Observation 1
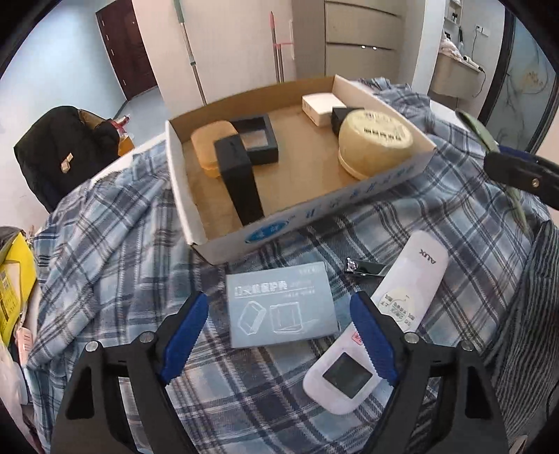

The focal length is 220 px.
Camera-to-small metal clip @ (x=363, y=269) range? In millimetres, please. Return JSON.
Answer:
{"value_mm": 143}
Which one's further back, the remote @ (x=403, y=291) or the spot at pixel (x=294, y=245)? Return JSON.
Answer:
{"value": "spot at pixel (x=294, y=245)"}
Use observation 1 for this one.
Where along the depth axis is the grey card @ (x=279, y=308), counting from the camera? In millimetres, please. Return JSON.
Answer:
{"value_mm": 120}
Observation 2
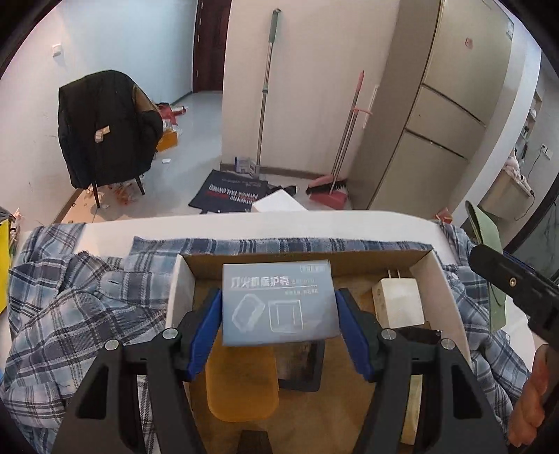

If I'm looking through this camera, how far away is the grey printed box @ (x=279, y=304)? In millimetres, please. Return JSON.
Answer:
{"value_mm": 109}
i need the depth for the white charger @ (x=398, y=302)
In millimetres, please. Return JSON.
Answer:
{"value_mm": 164}
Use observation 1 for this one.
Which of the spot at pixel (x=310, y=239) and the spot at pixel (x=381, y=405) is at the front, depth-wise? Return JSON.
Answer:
{"value": "spot at pixel (x=381, y=405)"}
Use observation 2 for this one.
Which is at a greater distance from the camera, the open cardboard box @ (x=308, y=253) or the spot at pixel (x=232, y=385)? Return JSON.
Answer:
{"value": "open cardboard box @ (x=308, y=253)"}
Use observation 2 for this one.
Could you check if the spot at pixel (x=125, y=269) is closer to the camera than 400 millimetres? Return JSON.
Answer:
{"value": true}
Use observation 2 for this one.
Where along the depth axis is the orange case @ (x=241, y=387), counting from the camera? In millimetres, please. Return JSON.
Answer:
{"value_mm": 99}
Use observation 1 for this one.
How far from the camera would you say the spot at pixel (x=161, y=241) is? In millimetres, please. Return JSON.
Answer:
{"value_mm": 164}
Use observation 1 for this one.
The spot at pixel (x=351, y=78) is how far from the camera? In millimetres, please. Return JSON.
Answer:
{"value_mm": 911}
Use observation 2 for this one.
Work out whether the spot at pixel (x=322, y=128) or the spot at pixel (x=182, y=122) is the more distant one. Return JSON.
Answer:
{"value": "spot at pixel (x=182, y=122)"}
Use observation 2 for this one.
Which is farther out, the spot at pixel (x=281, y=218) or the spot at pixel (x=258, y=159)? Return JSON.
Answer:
{"value": "spot at pixel (x=258, y=159)"}
